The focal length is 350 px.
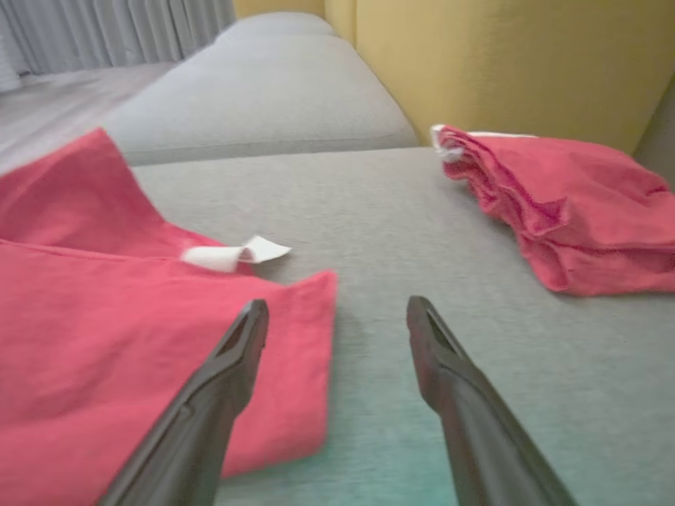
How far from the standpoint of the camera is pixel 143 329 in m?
0.137

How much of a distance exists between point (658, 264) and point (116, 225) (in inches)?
12.43

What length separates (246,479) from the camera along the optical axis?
11.5cm

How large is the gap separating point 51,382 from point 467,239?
0.739 ft

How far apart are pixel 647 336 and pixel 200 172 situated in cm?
33.5

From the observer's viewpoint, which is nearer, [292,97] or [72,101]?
[292,97]

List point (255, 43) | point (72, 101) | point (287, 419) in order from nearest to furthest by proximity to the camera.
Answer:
point (287, 419)
point (255, 43)
point (72, 101)

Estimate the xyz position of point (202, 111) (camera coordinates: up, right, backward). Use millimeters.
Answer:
(222, -213, -557)

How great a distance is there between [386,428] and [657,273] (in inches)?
7.08

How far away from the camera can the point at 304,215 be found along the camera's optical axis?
0.248 meters

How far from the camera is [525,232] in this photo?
0.206m

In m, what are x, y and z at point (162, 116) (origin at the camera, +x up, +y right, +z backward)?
(0.213, -0.273, -0.551)

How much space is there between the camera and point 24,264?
0.155 metres

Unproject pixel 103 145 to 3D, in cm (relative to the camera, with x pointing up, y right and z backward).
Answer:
(6.3, -13.6, -20.2)

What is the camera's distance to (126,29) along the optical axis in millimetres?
2986

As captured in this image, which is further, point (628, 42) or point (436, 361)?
point (628, 42)

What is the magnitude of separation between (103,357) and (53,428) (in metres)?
0.029

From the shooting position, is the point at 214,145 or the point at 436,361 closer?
the point at 436,361

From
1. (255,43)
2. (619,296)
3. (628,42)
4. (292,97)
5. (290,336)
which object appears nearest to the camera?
(290,336)

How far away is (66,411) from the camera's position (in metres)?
0.120

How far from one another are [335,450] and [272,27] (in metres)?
1.902

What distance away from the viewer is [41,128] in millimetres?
1756

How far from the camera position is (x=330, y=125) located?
52.9 cm
